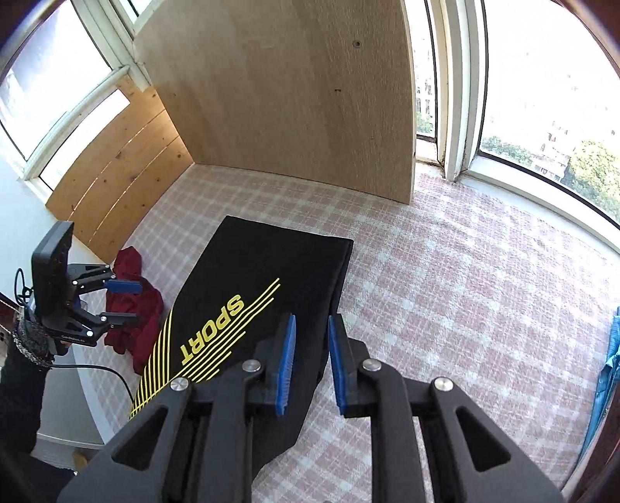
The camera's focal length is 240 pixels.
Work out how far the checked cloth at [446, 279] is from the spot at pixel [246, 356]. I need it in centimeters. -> 23 centimeters.
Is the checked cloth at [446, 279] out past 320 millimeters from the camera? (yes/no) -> No.
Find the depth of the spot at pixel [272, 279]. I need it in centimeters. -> 28 centimeters.
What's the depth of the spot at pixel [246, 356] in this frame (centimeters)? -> 25 centimeters.
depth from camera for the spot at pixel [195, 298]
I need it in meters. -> 0.31 meters.
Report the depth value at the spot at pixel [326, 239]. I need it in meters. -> 0.29 meters.
